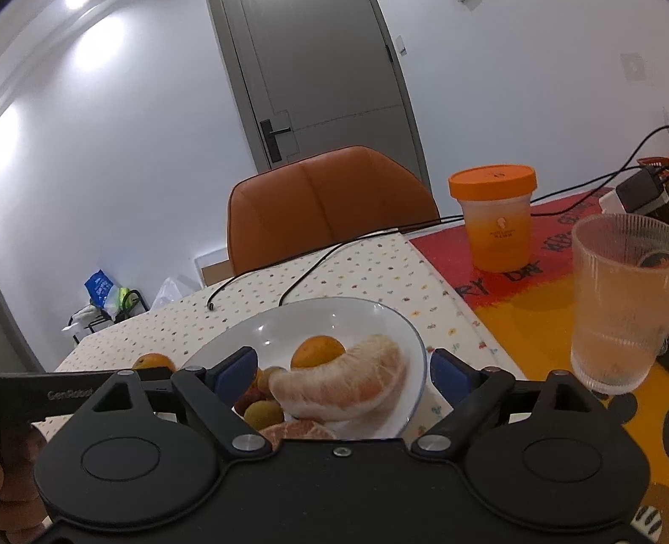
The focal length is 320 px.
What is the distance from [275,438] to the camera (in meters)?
0.172

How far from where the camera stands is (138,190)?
60.87 inches

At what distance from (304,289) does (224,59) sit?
5.184ft

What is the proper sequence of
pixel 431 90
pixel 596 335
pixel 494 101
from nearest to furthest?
1. pixel 596 335
2. pixel 494 101
3. pixel 431 90

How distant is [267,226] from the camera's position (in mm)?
627

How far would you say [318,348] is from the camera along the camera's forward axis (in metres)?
0.224

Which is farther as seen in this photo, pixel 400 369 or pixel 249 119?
pixel 249 119

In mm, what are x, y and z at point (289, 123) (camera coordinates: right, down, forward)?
(-237, -778, 1519)

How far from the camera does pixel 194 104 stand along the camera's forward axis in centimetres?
142.1

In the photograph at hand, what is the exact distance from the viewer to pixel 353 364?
0.653 ft

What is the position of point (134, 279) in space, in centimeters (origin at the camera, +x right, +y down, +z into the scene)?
(-127.6, 4.2, 172.8)

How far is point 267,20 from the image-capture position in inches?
50.60

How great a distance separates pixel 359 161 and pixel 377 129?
101.0 cm

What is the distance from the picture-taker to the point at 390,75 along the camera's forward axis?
57.55 inches

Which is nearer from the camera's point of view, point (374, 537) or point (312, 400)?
point (374, 537)

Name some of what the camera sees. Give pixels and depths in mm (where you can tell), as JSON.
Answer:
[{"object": "orange-lidded tub", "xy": [493, 216], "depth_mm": 294}, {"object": "ribbed glass", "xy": [616, 301]}, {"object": "plate", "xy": [376, 314], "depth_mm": 254}, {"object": "held orange", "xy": [154, 361], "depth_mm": 191}]

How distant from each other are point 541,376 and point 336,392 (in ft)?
0.477

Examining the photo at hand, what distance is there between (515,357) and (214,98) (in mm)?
1758
